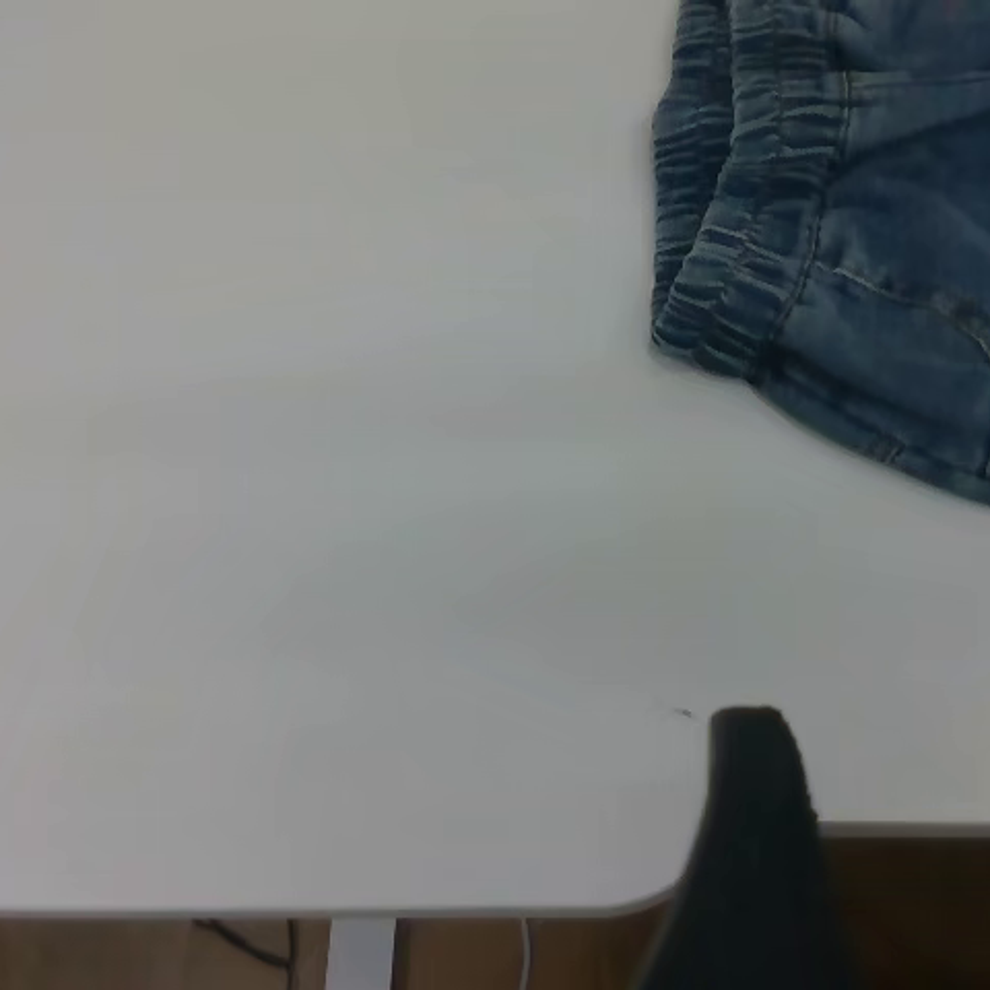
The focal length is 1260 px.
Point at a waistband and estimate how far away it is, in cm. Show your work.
Location: (751, 114)
Endpoints: (658, 187), (821, 189)
Size in pixels = √((821 - 658)² + (189 - 187)²) = 163 px
True size ≈ 6.6 cm
Depth = focal length · true size / size in pixels = 1260 · 6.6 / 163 = 51.0 cm
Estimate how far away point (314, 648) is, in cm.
43.0
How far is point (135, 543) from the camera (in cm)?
45.4
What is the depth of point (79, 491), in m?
0.467
